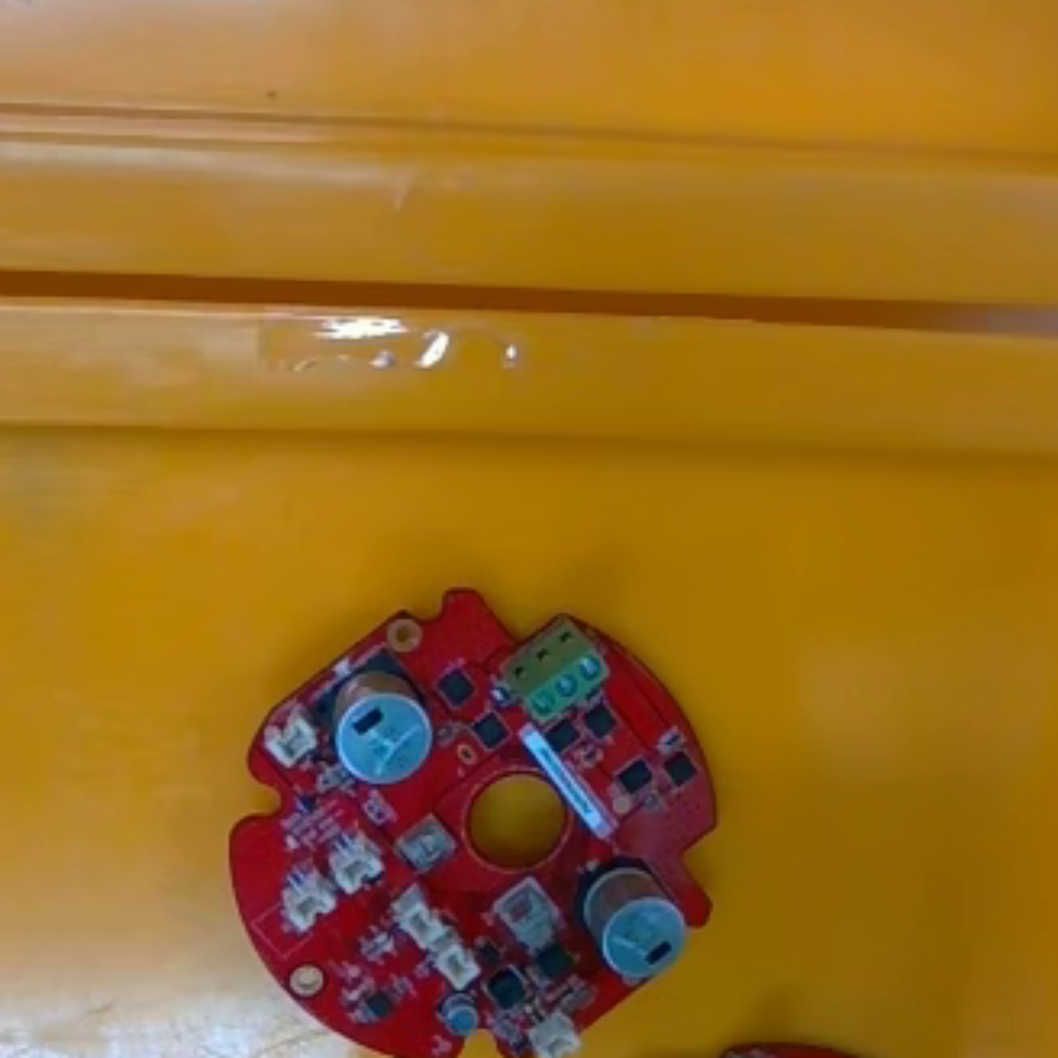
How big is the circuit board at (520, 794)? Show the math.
True size ≈ 9.1 cm
Opposite edges: (290, 995), (652, 679)
Size in pixels = √((652 - 290)² + (995 - 679)²) = 481 px
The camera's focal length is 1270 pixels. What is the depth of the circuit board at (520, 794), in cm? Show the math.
Distance = focal length × true size / size in pixels = 1270 × 9.1 / 481 = 24.0 cm
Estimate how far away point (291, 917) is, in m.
0.235
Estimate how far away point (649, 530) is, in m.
0.228
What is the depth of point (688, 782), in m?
0.244
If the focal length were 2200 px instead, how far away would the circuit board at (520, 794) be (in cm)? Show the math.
Distance = focal length × true size / size in pixels = 2200 × 9.1 / 481 = 41.6 cm
